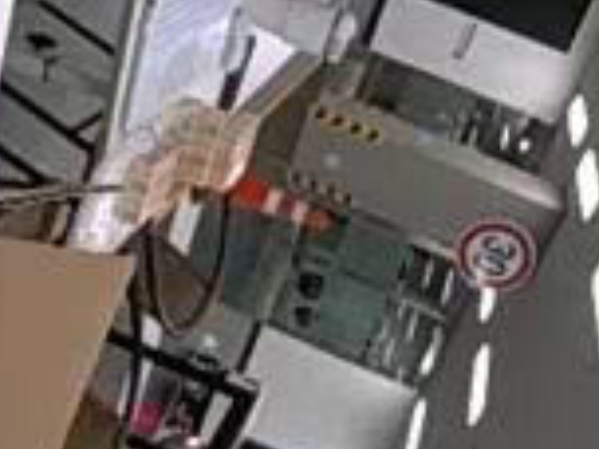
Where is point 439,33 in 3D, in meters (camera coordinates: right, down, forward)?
(1.767, -2.435, 10.846)

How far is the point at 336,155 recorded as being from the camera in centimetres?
871.0

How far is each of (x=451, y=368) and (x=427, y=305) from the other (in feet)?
6.598

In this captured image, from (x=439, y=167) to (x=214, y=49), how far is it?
720.5cm

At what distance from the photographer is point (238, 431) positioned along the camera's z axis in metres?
2.199

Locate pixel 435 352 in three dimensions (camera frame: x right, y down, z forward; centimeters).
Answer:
(193.4, 182.9, 1231.4)

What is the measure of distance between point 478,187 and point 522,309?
4.128 feet

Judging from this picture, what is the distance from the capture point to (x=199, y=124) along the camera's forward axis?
129.4 cm

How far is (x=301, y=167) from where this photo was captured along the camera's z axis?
884.7cm

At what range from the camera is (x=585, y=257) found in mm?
6842

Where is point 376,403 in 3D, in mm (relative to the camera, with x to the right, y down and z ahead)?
(1050, 2471, 11855)

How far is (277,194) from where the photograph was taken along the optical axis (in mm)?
5120

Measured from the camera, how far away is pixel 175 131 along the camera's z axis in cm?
126.2

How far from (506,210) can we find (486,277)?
330.5cm

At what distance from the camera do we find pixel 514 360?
304.30 inches

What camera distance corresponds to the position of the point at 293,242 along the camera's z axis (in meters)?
12.713
